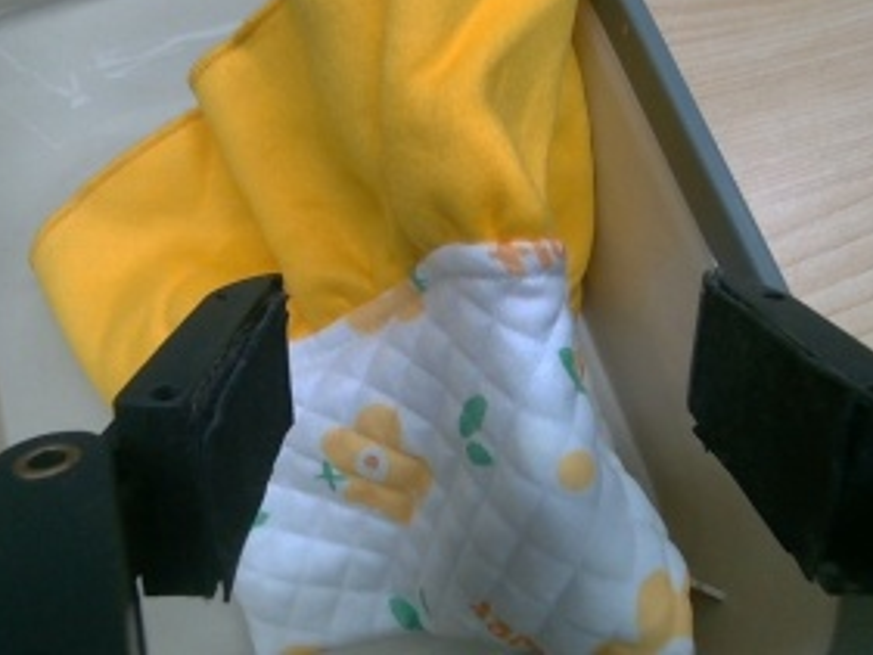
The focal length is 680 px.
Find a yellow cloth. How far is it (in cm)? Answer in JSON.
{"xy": [380, 144], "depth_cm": 12.6}
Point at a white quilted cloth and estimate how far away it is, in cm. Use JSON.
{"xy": [461, 523], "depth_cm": 13.7}
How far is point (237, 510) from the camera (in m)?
0.078
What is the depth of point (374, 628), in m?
0.172
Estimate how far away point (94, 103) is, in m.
0.226
